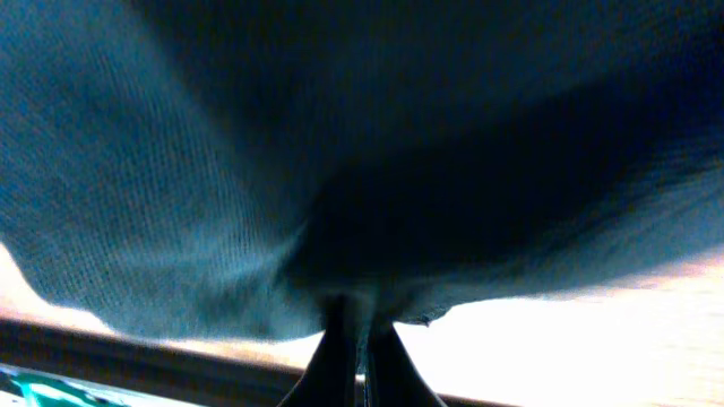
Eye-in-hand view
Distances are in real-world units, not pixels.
The Euclidean distance from the spot at [284, 363] to the spot at [44, 325] measures 13.1 cm.
Between the spot at [180, 389] and the spot at [51, 389], the distance is 8.4 cm.
The spot at [72, 346] is at a depth of 18.3 cm.
The spot at [72, 346] and the spot at [132, 352] are 3.6 cm apart.
The camera is separated from the spot at [44, 325] by 18.2 cm.
Between the spot at [100, 391] and the spot at [284, 363], the one that lies farther from the camera is the spot at [100, 391].
